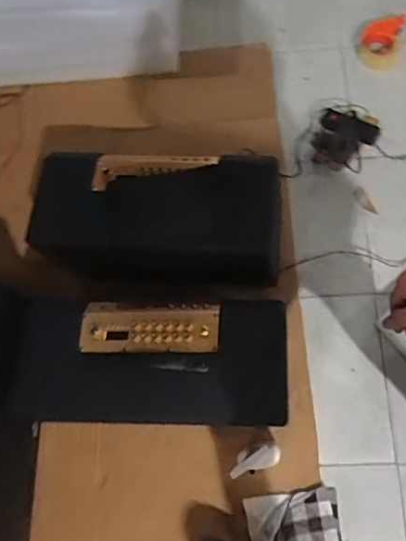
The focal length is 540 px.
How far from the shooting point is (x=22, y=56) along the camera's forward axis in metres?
1.47

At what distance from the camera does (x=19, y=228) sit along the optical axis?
150.5 centimetres

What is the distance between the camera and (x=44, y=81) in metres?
1.61

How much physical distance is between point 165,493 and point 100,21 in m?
1.14

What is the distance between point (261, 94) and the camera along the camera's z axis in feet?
4.96

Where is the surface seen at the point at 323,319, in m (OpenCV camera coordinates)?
(0.304, 0.120, 1.358)

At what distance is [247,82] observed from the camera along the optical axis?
150.9 cm

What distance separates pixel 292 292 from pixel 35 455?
27.28 inches

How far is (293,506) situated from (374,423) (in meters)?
0.26

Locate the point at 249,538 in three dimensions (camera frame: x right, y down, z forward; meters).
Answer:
(0.104, 0.578, 1.241)

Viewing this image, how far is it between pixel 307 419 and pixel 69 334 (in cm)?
58.7

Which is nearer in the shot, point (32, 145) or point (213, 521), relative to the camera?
point (213, 521)

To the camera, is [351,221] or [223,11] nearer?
[351,221]

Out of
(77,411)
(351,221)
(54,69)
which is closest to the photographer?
(77,411)

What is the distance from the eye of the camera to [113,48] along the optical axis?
142.0cm

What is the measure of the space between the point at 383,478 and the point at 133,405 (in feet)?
1.95

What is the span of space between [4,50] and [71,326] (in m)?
0.83

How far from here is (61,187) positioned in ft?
3.85

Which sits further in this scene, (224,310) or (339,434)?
(339,434)

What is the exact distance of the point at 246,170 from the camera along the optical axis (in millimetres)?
1183

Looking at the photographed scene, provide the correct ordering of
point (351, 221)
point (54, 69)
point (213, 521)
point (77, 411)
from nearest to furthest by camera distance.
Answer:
point (77, 411) < point (213, 521) < point (351, 221) < point (54, 69)

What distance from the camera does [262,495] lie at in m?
1.27

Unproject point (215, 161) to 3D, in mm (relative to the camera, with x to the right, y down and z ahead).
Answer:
(27, -240, 1167)
